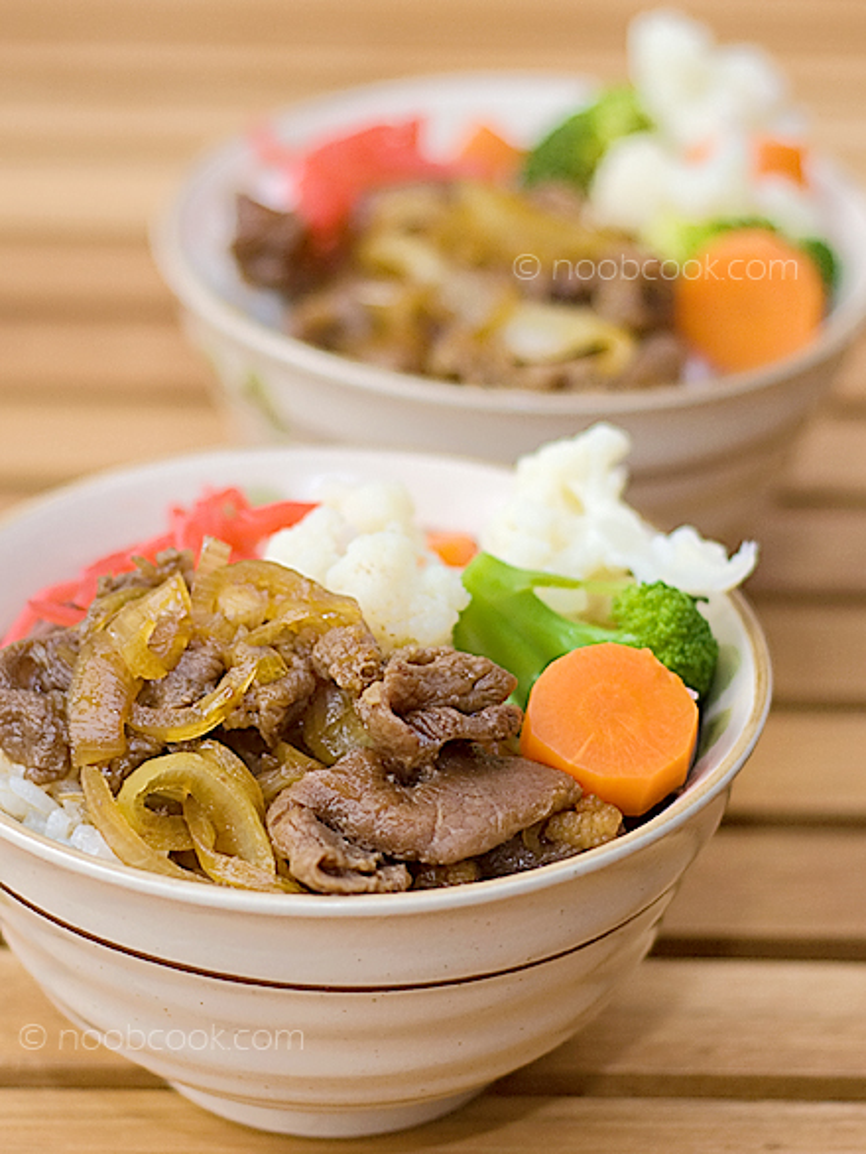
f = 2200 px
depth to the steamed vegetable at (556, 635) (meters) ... 0.450
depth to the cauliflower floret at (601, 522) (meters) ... 0.467
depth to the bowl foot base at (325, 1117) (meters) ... 0.420
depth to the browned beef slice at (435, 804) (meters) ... 0.396
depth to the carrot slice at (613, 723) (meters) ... 0.422
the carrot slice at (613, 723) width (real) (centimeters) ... 3.3
